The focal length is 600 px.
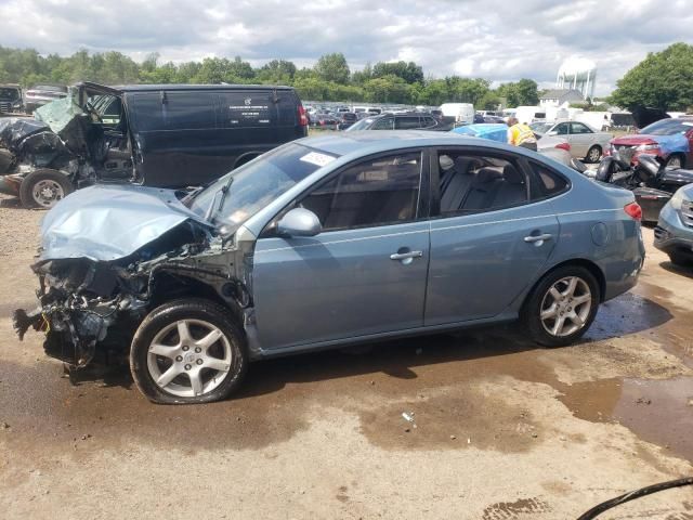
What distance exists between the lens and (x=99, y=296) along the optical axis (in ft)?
12.0

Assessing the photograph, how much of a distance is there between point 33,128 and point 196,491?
29.2ft

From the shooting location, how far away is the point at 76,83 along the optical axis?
9.02 m

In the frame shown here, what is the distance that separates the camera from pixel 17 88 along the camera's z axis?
3550 cm

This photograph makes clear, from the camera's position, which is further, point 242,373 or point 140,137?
point 140,137

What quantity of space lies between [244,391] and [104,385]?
3.08ft

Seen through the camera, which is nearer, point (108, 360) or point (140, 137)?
point (108, 360)

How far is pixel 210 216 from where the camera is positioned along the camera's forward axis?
4.20 meters

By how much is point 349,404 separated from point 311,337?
0.50 metres

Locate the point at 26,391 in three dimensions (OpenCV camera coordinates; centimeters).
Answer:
(-210, 86, 390)

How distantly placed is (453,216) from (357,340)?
112 cm

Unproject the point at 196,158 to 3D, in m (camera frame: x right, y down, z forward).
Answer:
(-2.22, -1.50, 8.83)

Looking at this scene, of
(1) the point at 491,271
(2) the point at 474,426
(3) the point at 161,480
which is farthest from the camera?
(1) the point at 491,271

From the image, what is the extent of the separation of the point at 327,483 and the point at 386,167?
2.14m

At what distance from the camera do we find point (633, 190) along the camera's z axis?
31.3 ft

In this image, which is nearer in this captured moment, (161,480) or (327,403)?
(161,480)

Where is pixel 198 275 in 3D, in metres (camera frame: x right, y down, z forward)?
(-0.91, 0.10, 3.65)

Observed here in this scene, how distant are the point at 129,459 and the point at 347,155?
2.32 meters

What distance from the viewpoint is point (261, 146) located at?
9.27m

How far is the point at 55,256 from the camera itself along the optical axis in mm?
3641

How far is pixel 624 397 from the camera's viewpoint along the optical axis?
4.14 metres

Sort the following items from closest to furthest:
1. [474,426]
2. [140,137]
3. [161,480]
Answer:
[161,480]
[474,426]
[140,137]

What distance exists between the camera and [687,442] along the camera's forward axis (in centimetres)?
357
